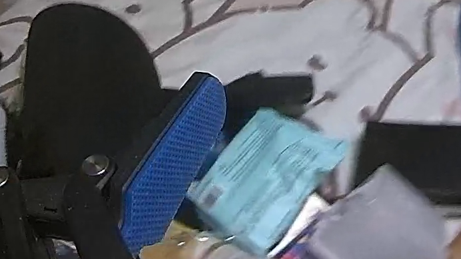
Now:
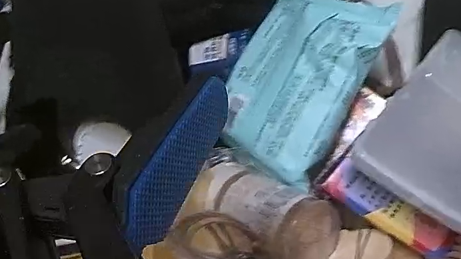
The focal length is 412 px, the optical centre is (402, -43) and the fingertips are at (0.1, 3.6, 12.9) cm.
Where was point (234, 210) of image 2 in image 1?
out of view
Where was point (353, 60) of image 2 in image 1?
[311, 176]
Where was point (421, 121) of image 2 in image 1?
[362, 227]
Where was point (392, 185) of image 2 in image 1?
out of view
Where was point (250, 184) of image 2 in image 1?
[228, 252]
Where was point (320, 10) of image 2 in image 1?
[289, 134]
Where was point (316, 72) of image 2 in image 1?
[283, 180]
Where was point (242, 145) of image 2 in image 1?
[221, 224]
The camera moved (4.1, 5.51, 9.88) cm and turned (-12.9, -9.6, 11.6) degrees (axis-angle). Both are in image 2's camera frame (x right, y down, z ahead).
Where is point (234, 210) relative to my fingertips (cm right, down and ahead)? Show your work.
Match in image 1: out of view, so can't triangulate
Depth ≈ 18.3 cm
Right of the camera ≈ -9.3 cm
Down from the camera ≈ 14.1 cm
Offset = (right, down, depth) - fingertips = (-9.3, 14.1, 18.3) - (0.1, 3.6, 12.9) = (-9.4, 10.5, 5.4) cm
Would the fingertips close on that exact spot? no
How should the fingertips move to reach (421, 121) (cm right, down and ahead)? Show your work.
Match in image 1: (362, 227)
Lens distortion: large, but it has little effect on this depth
Without the rotation = (362, 227) rotated by (12.9, 9.6, -11.6) degrees = (472, 107)
Disparity in x = 472 - 421 = 51 px
Pixels from centre = 472 - 402 = 70 px
Depth = (focal length × move right - pixels from centre × move ahead) / disparity = (412 × 4.1 - 70 × 9.88) / 51 = (1689.2 - 691.6) / 51 = 997.6 / 51 = 19.6 cm
Right of the camera ≈ 1.0 cm
Down from the camera ≈ 8.3 cm
Offset = (right, down, depth) - fingertips = (1.0, 8.3, 19.6) - (0.1, 3.6, 12.9) = (0.9, 4.7, 6.7) cm
Would the fingertips close on that exact spot? no
